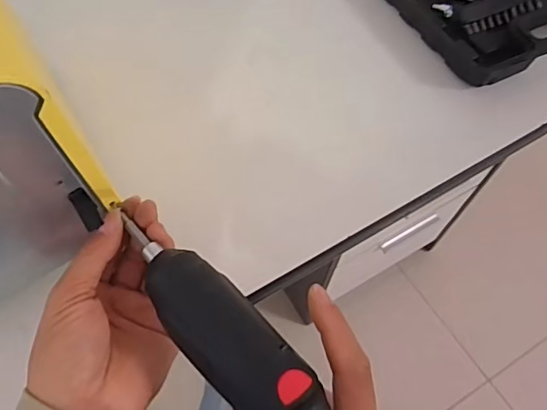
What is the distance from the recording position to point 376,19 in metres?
0.477

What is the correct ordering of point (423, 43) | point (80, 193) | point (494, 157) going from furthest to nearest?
point (423, 43), point (494, 157), point (80, 193)

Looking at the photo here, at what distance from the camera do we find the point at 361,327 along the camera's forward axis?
1146 millimetres

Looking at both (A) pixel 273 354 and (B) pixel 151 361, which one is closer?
(A) pixel 273 354

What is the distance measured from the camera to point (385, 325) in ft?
3.851

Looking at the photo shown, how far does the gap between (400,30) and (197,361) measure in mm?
357

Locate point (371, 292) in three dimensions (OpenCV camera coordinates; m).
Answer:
(0.221, 0.196, 1.198)

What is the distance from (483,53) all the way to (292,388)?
1.179 feet

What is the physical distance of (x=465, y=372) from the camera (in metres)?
1.143

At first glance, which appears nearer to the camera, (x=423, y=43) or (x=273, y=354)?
(x=273, y=354)

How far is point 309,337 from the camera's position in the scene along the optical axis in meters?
1.118

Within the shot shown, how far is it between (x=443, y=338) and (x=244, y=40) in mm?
941

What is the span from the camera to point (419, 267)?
1.241 metres

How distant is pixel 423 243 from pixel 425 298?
0.128m

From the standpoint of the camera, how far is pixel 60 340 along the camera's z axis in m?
0.255

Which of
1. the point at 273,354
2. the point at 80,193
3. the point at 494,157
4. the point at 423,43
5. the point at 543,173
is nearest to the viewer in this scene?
the point at 273,354

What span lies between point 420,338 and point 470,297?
0.503ft

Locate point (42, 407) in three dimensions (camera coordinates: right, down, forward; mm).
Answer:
(-113, 97, 245)

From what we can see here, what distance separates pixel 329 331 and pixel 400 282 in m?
1.015

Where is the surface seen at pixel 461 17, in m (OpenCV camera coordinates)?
(0.169, -0.171, 0.465)

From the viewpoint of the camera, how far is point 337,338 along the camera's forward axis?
10.07 inches

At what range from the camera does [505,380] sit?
1129mm
